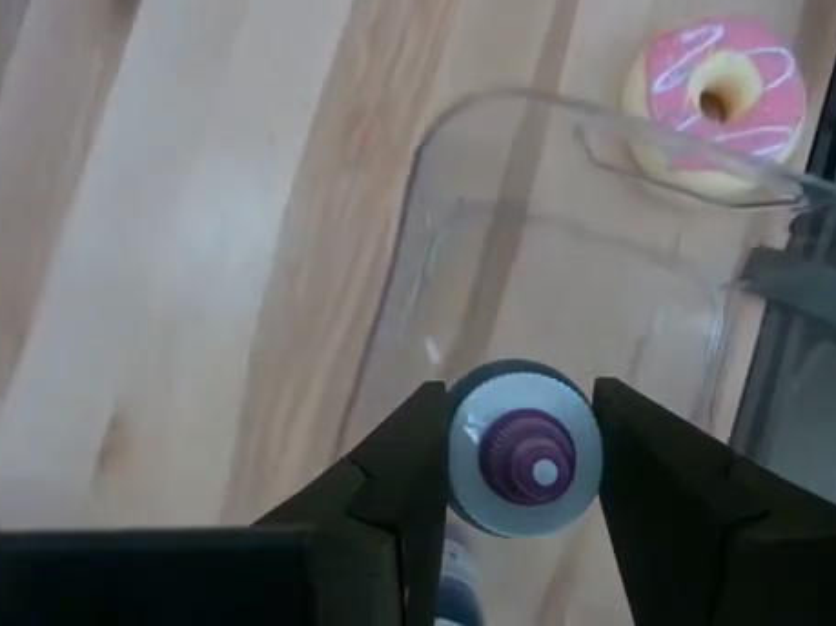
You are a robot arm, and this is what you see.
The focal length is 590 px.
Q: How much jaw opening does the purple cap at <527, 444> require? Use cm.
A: ~1.5 cm
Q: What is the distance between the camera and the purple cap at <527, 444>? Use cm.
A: ~9.1 cm
